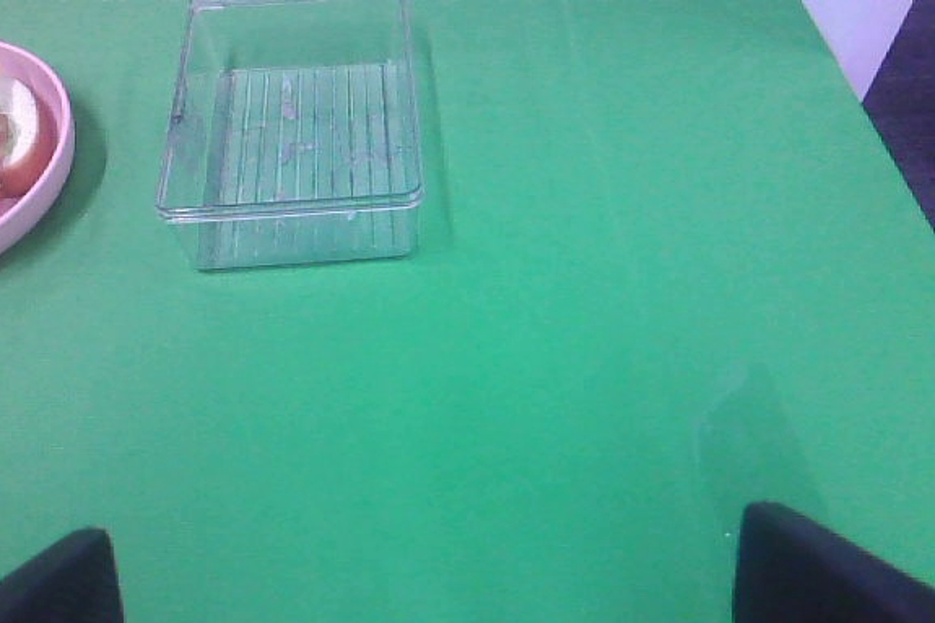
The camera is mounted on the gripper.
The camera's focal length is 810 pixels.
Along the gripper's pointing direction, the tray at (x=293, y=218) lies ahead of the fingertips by 307 millimetres.
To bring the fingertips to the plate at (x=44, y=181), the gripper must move 192 millimetres to the left, 6 millimetres up and 349 millimetres forward.
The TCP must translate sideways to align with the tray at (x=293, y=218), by 55 millimetres to the left.
